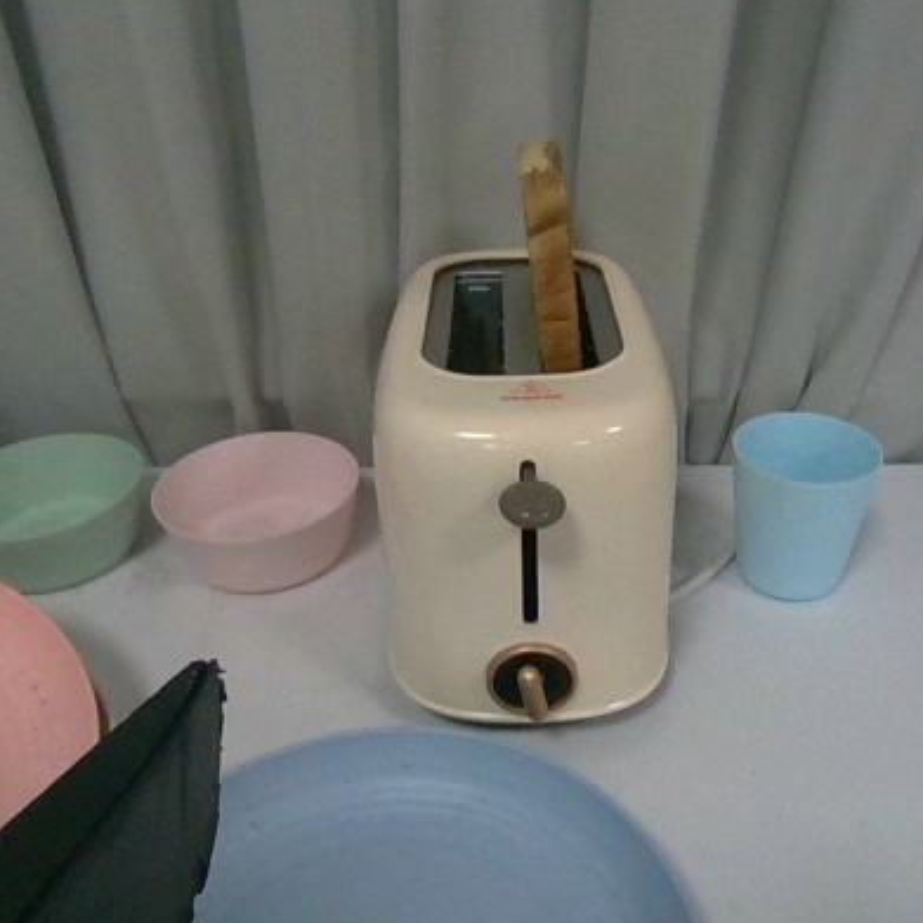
**Question:** Which side of the blue cup do I put my fingers on to slide it closer to the gripper, right or left, in the camera view?
**Answer:** Right

**Question:** If you were moving the blue cup instead, would you move it left or right, as the camera sees it, to put it dead centre?
**Answer:** Left

